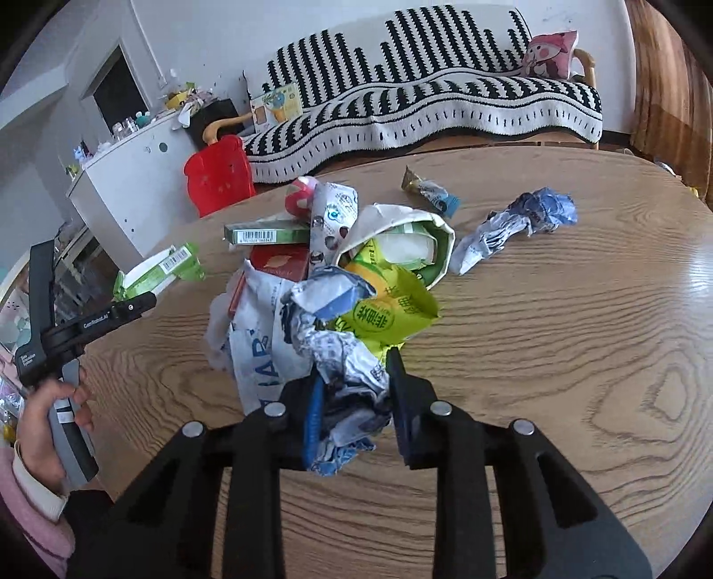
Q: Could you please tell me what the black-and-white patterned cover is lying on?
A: The sofa
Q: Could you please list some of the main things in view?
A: Table, crumpled wrappers, small boxes, sofa, cushion, gripper
Q: Estimate the real-world distance between the crumpled blue-and-white foil wrapper at (343, 356) and the spot at pixel (530, 233). [centimetres]
A: 18.6 centimeters.
Q: What depth would a depth sensor at the camera report for the spot at pixel (247, 328) in centimetres?
A: 14.0 centimeters.
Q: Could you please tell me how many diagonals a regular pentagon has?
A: Five diagonals
Q: From the camera's point of view, which is nearer: the crumpled blue-and-white foil wrapper at (343, 356) or the spot at pixel (282, 154)?
A: The crumpled blue-and-white foil wrapper at (343, 356).
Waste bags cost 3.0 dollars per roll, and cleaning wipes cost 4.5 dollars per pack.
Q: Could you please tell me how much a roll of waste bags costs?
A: A roll of waste bags costs 3.0 dollars.
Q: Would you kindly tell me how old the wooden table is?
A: I can't tell from the photo.
